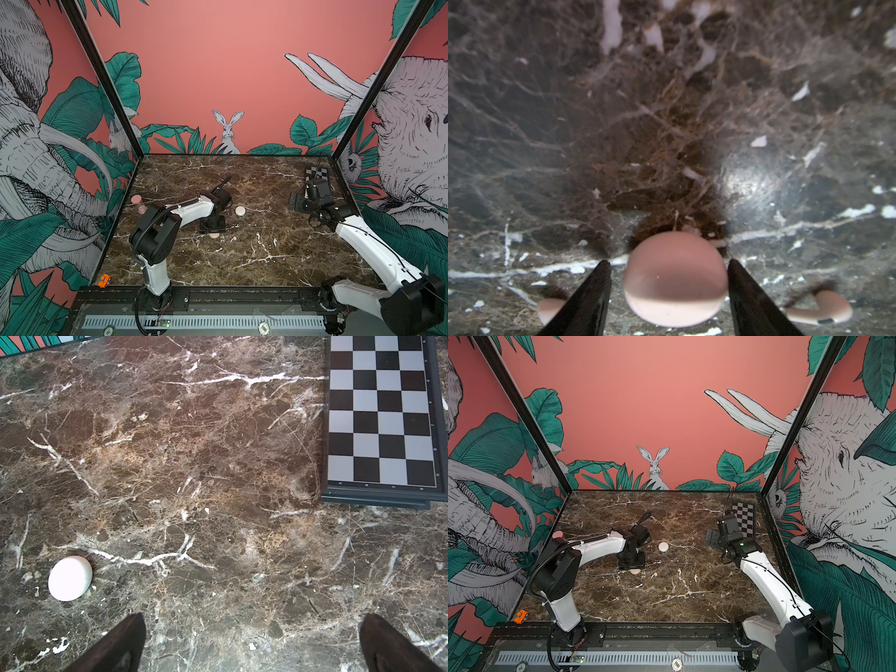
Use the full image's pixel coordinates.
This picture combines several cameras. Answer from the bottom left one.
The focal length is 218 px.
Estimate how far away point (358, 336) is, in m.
0.283
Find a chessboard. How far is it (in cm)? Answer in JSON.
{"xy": [380, 400], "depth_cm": 25.8}
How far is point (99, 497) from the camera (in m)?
0.308
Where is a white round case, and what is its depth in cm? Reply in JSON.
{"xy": [70, 578], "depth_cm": 26.4}
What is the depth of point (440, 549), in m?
0.245
